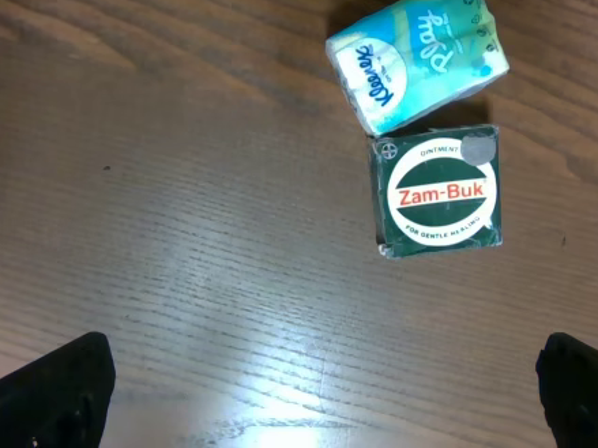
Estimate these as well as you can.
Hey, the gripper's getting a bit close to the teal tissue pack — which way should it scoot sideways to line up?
right
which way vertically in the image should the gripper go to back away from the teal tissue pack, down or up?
down
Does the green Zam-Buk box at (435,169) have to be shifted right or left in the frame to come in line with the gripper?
left
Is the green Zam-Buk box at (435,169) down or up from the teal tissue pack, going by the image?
down
